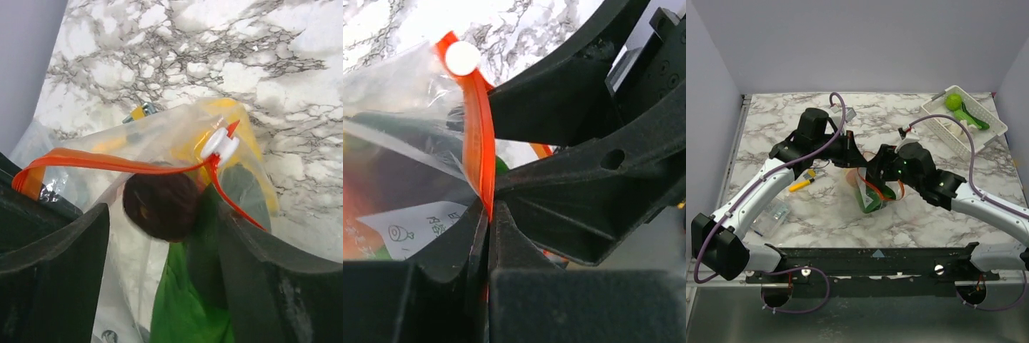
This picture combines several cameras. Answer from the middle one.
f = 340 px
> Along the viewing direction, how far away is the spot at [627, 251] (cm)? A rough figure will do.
68 centimetres
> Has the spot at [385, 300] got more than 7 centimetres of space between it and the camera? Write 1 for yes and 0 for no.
0
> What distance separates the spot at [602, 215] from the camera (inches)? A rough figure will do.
6 inches
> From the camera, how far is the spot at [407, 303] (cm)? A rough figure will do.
4 centimetres
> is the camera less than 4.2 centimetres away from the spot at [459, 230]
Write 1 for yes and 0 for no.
0
